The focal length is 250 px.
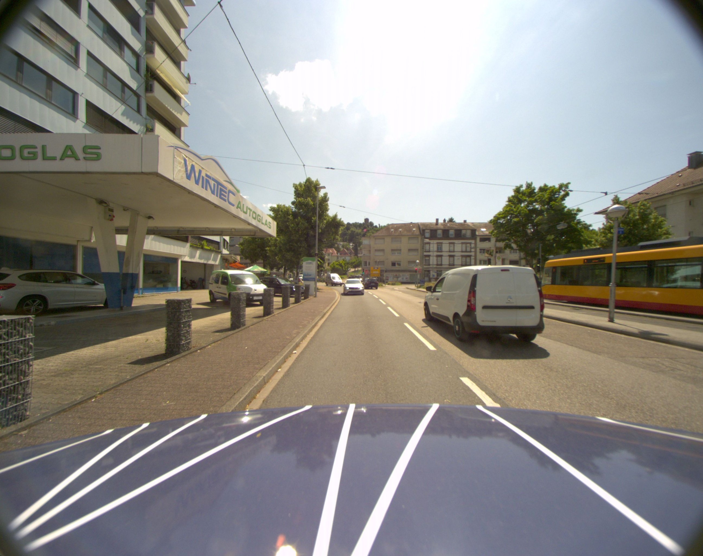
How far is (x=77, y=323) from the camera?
7240 mm

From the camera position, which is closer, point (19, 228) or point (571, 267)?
point (19, 228)

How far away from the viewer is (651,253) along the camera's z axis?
11.2 m

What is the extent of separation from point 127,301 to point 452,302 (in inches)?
455

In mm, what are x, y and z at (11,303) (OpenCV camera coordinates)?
(-10620, 705, 7676)

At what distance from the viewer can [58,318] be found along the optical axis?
8693mm

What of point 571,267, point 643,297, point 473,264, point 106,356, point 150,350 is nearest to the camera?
point 106,356

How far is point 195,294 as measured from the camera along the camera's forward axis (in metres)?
20.5

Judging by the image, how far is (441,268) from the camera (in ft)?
201

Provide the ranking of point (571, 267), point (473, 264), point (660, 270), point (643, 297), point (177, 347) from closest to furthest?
point (177, 347) → point (643, 297) → point (660, 270) → point (571, 267) → point (473, 264)

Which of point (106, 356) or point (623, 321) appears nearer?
point (106, 356)

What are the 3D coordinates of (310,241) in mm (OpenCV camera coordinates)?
(-5297, -4885, 30530)

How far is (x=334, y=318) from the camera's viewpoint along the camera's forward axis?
10.3m

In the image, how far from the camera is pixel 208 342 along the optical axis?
19.4 feet

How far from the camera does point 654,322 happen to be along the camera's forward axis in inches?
371

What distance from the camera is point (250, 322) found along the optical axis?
8605 millimetres

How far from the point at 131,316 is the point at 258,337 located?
6.04 m

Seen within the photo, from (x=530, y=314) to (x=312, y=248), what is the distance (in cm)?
2777

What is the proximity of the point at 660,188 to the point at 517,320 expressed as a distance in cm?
3723

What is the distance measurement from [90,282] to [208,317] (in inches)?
209

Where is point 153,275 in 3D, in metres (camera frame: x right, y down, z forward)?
(-18.59, -0.51, 22.98)

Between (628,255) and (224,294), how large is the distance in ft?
65.5

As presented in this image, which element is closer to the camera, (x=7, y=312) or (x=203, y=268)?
(x=7, y=312)
